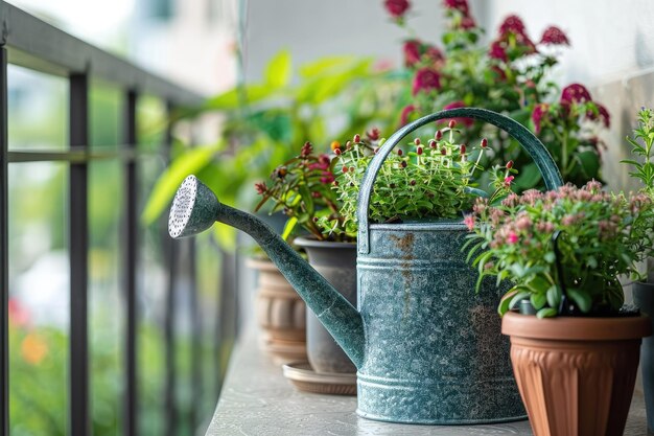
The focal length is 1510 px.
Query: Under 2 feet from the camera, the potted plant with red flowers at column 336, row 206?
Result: no
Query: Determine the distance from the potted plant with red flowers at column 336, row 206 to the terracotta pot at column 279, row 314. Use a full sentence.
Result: The 3D distance between the potted plant with red flowers at column 336, row 206 and the terracotta pot at column 279, row 314 comes to 0.9 feet.
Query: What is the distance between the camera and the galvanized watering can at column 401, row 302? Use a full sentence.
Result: The distance between the lens and the galvanized watering can at column 401, row 302 is 4.9 feet.
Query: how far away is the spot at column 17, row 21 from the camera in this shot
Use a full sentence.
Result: Judging by eye, the spot at column 17, row 21 is 5.3 feet from the camera.
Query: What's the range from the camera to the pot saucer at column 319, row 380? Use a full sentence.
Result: From the viewpoint of this photo, the pot saucer at column 319, row 380 is 5.5 feet away.
